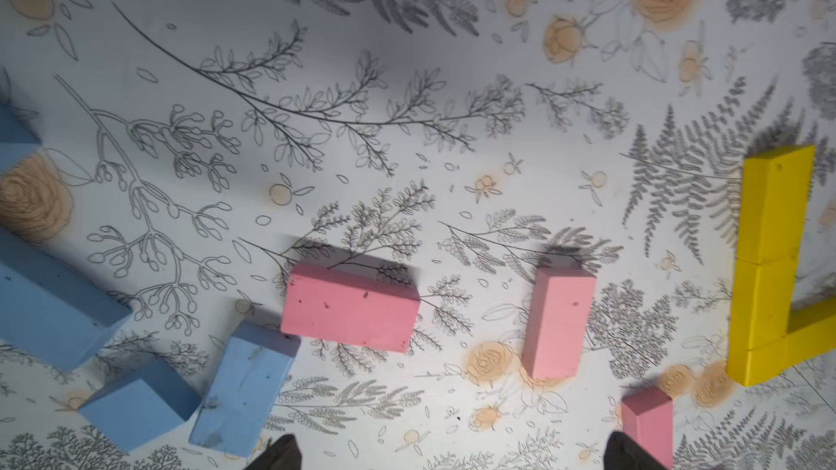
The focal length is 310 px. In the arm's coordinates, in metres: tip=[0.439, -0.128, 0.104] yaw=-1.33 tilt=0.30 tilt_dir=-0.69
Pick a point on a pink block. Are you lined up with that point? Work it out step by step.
Pink block: at (343, 308)
Going straight down, the gripper lands at: (415, 337)
Error right in the image ~ -0.034 m
Error up in the image ~ 0.019 m
Image right, in the arm's axes = (cos(yaw), sin(yaw)) = (cos(-1.33), sin(-1.33)) = (0.238, -0.971)
Image up, in the arm's axes = (-sin(yaw), cos(yaw)) = (0.971, 0.238)
Move = error right * image right + error up * image up = -0.034 * (0.238, -0.971) + 0.019 * (0.971, 0.238) = (0.010, 0.038) m
Target = tip + move = (0.439, -0.128) + (0.010, 0.038) = (0.449, -0.090) m
Distance to move = sqrt(0.010**2 + 0.038**2) = 0.039 m
Lined up (within 0.02 m)? 0.039 >= 0.02, so no
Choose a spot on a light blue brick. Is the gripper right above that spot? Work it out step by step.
Light blue brick: at (140, 406)
Going straight down, the gripper lands at: (415, 337)
Error right in the image ~ -0.126 m
Error up in the image ~ -0.018 m
Image right, in the arm's axes = (cos(yaw), sin(yaw)) = (cos(-1.33), sin(-1.33)) = (0.238, -0.971)
Image up, in the arm's axes = (-sin(yaw), cos(yaw)) = (0.971, 0.238)
Move = error right * image right + error up * image up = -0.126 * (0.238, -0.971) + (-0.018) * (0.971, 0.238) = (-0.047, 0.118) m
Target = tip + move = (0.439, -0.128) + (-0.047, 0.118) = (0.392, -0.010) m
Distance to move = sqrt((-0.047)**2 + 0.118**2) = 0.127 m
Lined up (within 0.02 m)? 0.127 >= 0.02, so no
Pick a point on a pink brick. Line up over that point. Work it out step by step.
Pink brick: at (645, 408)
Going straight down, the gripper lands at: (415, 337)
Error right in the image ~ 0.152 m
Error up in the image ~ -0.068 m
Image right, in the arm's axes = (cos(yaw), sin(yaw)) = (cos(-1.33), sin(-1.33)) = (0.238, -0.971)
Image up, in the arm's axes = (-sin(yaw), cos(yaw)) = (0.971, 0.238)
Move = error right * image right + error up * image up = 0.152 * (0.238, -0.971) + (-0.068) * (0.971, 0.238) = (-0.030, -0.164) m
Target = tip + move = (0.439, -0.128) + (-0.030, -0.164) = (0.409, -0.292) m
Distance to move = sqrt((-0.030)**2 + (-0.164)**2) = 0.167 m
Already lined up (within 0.02 m)? 0.167 >= 0.02, so no
